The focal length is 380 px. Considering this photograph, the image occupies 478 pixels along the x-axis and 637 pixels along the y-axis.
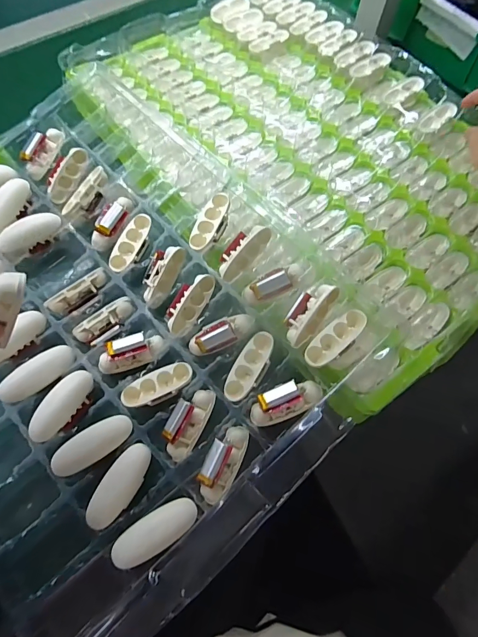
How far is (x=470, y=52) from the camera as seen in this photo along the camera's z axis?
54.8 centimetres

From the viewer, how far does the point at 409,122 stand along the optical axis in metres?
0.51

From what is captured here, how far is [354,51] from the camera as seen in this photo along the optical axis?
543 millimetres

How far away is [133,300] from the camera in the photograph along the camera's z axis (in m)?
0.37

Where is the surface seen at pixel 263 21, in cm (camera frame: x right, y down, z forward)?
(3.8, -44.9, 58.2)

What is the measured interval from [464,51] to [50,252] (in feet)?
2.07

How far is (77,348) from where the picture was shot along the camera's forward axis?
35.4cm

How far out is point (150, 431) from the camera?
32.8 centimetres

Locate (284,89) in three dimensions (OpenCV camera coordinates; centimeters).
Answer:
(6.3, -31.7, 53.1)

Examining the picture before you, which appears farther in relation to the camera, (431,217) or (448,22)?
(448,22)

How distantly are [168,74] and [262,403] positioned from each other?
19.17 inches

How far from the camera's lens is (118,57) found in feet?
1.77

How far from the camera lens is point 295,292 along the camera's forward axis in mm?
352

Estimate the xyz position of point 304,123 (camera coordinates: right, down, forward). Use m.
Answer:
(0.086, -0.256, 0.504)

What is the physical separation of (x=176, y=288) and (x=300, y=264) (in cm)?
12.3

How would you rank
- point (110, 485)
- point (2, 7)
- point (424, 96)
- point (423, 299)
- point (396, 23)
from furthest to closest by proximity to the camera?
point (2, 7), point (396, 23), point (424, 96), point (423, 299), point (110, 485)

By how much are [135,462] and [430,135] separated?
1.731 feet

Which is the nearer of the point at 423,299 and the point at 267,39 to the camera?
the point at 423,299

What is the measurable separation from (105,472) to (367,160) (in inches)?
17.76

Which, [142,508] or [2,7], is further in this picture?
[2,7]

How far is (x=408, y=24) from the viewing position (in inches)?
23.10

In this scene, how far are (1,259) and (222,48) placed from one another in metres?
0.44

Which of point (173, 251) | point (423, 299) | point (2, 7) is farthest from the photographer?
point (2, 7)
